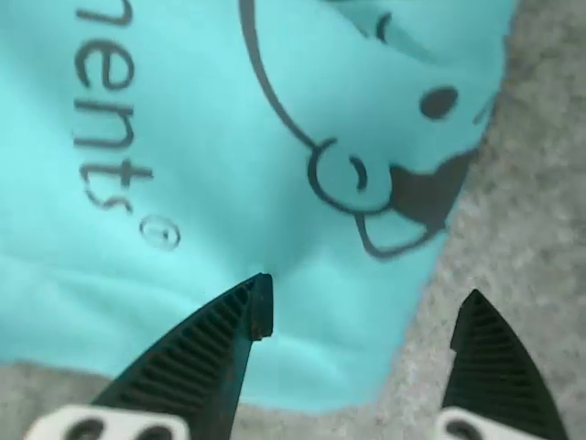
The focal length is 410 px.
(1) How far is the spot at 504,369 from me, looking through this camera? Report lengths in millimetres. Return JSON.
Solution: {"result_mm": 90}
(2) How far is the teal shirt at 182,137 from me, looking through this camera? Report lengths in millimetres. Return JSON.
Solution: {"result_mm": 129}
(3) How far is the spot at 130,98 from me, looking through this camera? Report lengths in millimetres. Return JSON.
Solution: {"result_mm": 129}
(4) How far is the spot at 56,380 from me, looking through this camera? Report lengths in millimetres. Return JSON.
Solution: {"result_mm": 182}
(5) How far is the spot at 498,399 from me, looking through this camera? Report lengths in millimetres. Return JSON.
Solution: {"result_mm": 84}
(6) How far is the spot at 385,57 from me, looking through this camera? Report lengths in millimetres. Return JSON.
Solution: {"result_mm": 122}
